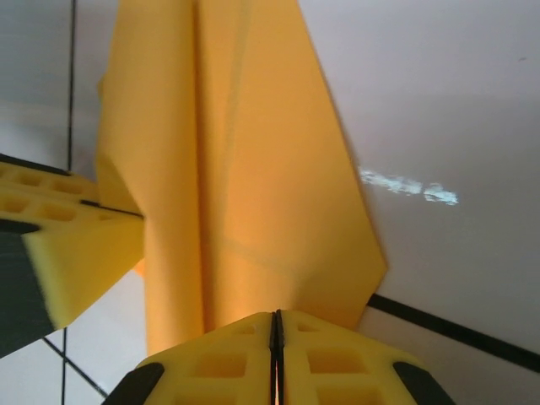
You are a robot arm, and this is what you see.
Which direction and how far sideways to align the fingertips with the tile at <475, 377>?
right by 1.8 in
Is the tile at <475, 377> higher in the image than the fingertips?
no
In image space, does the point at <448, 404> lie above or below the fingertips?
below
